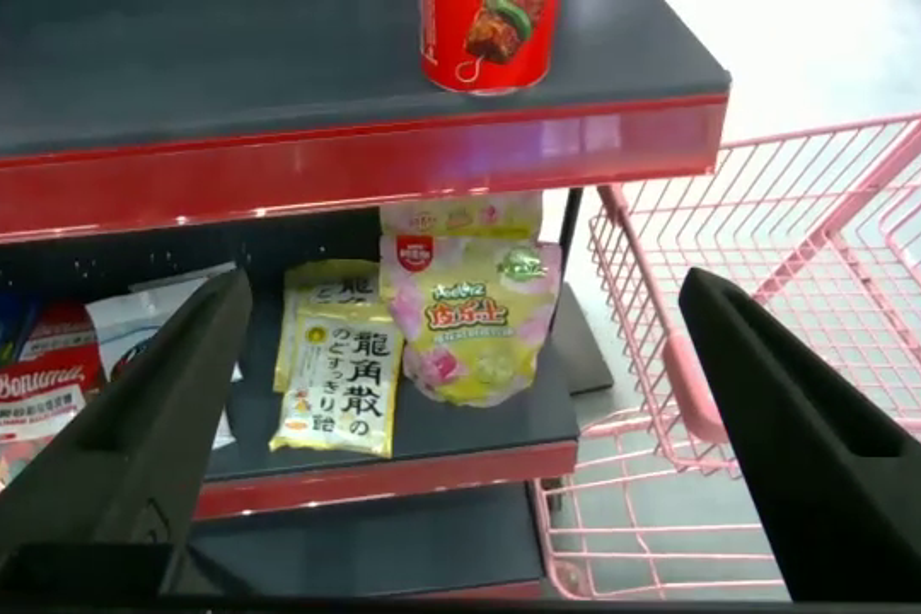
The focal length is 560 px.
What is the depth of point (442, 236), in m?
0.535
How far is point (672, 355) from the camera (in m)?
0.427
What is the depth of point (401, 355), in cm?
66.0
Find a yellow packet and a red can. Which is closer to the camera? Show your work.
Yellow packet: pixel (343, 382), depth: about 62.8 cm
Red can: pixel (486, 36), depth: about 25.2 cm
Depths: 25.2 < 62.8
Closer: red can
